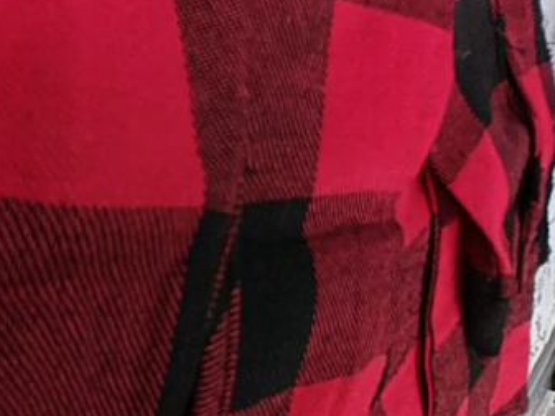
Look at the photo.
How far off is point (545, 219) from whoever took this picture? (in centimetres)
20.6 cm
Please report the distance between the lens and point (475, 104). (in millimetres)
152 mm
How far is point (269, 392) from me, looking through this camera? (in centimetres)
9.5 cm
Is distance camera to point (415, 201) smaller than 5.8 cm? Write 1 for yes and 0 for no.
0
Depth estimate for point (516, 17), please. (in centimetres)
17.5 cm
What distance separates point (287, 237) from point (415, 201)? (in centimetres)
5.4 cm
